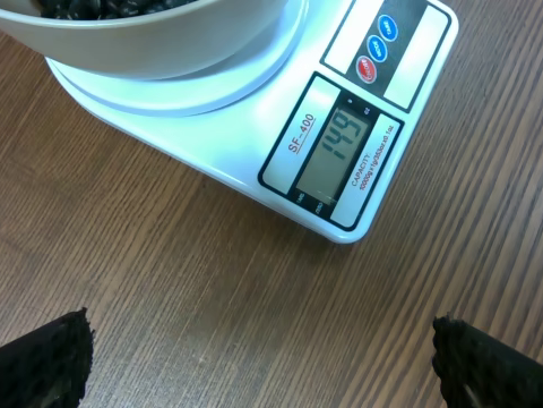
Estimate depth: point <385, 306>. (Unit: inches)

7.6 inches.

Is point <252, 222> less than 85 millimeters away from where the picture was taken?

No.

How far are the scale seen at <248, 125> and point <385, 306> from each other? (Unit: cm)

11.9 centimeters.

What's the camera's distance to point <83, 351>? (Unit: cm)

9.1 centimeters.

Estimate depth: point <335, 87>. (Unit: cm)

19.3 centimeters.

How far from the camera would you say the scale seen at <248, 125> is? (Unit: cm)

18.5 centimeters.

